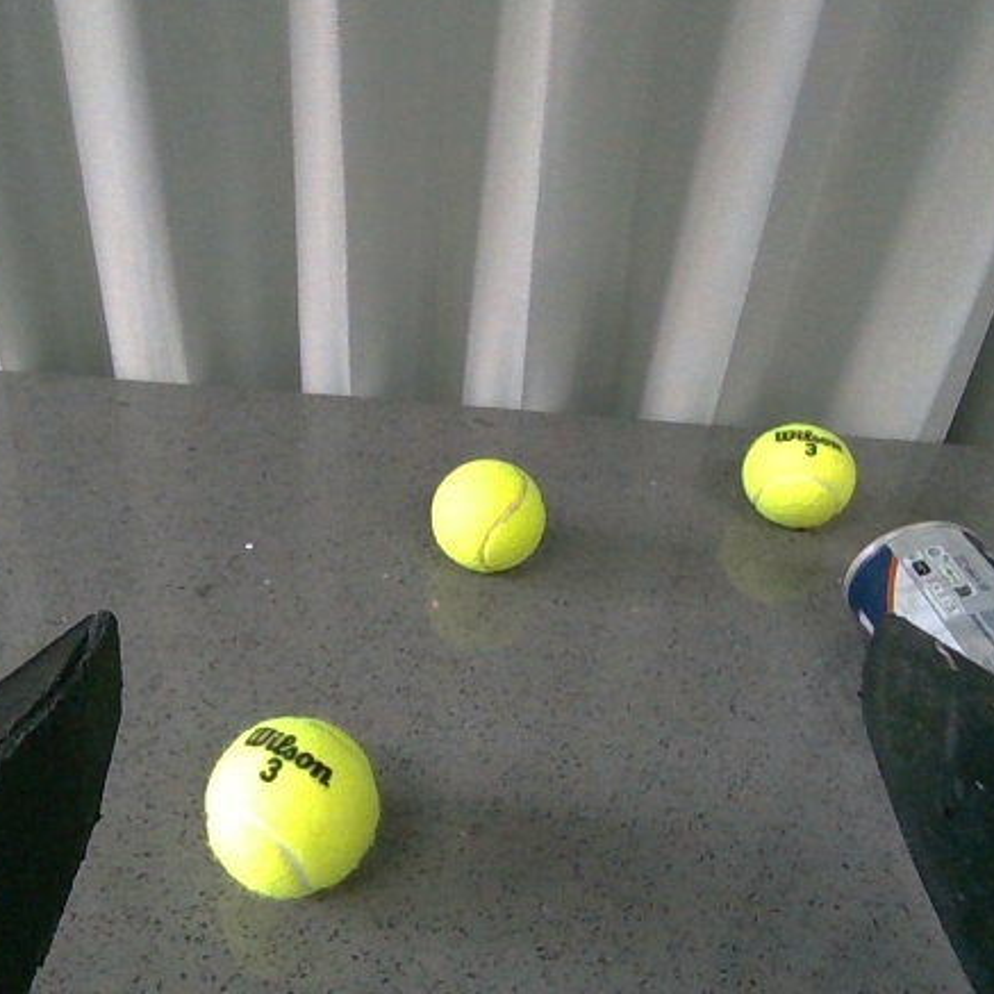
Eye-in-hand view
(1) Test item: indicate whether the ball is located left or right of the gripper.
Solution: left
(2) How far ahead, along the approach direction, is the ball from the gripper fingers, in cm? Number only.
Solution: 14.6
(3) Work out whether, in its camera frame, the gripper shifts up or down to point straight at the ball.
Solution: down
